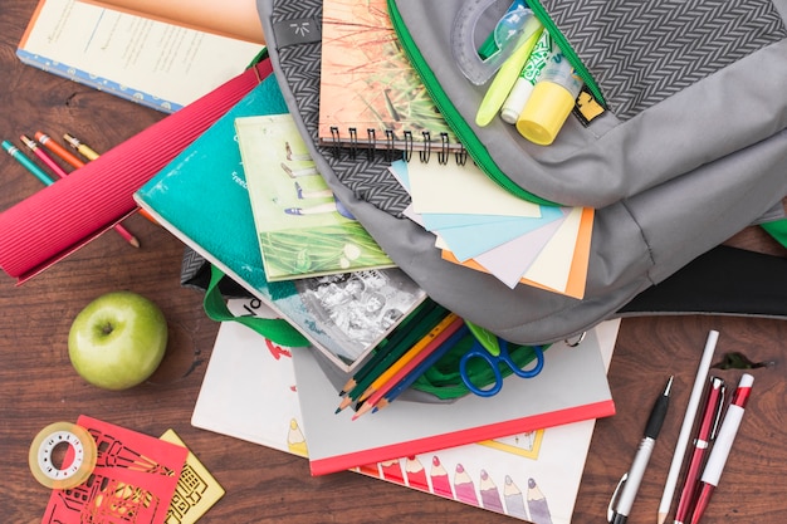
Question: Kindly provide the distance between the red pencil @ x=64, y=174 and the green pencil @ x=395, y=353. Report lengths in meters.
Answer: Best guess: 0.328m.

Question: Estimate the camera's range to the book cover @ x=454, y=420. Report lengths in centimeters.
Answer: I'd estimate 88.0cm.

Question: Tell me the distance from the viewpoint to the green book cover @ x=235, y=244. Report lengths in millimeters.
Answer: Maybe 792mm.

